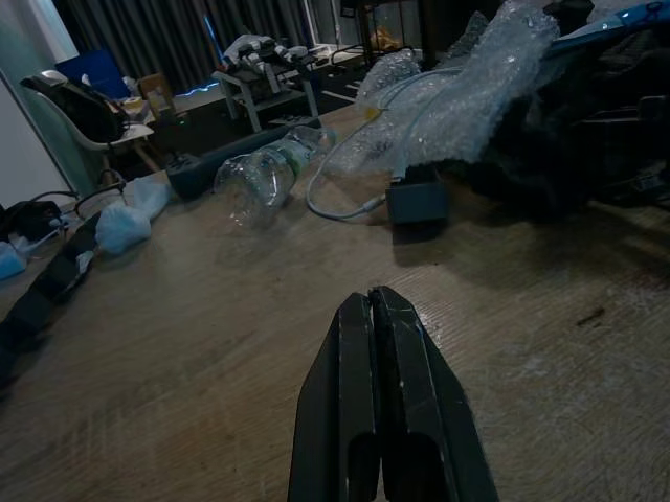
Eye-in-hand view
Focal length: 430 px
What's the camera depth reading for the point at (587, 214) in inches? Answer in JSON.
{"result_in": 11.6}
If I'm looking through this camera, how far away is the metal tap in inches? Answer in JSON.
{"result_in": null}
Where along the depth axis is the point at (197, 482), counting from the camera in inches? Answer in JSON.
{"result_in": 7.7}
Give a pixel on the bottle, and its distance along the optical axis in inches. Answer in JSON.
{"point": [268, 178], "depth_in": 15.2}
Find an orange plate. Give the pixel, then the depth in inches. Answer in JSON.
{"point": null, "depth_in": null}
